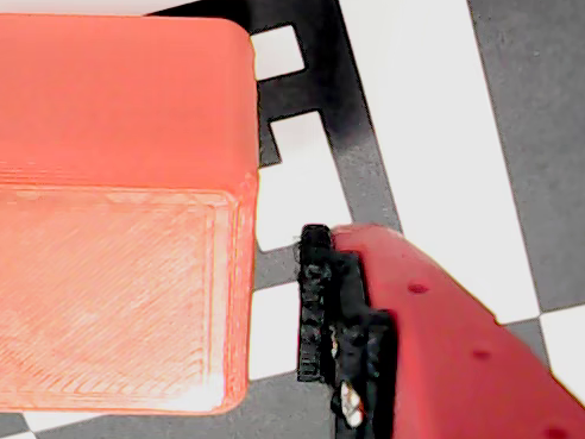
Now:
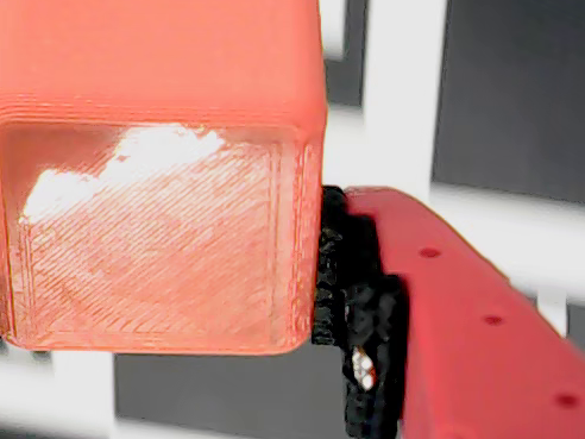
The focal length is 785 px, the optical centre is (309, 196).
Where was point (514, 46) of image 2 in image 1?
out of view
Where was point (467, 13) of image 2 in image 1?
out of view
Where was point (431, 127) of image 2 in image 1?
out of view
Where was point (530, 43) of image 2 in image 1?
out of view
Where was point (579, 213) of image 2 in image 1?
out of view
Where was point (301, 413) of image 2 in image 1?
out of view
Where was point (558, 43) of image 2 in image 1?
out of view
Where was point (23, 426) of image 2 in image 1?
out of view
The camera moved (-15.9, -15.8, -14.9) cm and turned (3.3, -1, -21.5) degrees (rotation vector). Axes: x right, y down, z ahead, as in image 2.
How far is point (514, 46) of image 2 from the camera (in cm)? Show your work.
Same point in image 1: out of view, so can't triangulate
Depth by eye ~ 17.5 cm
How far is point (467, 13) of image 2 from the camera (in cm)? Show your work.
Same point in image 1: out of view, so can't triangulate
Depth by eye ~ 17.3 cm
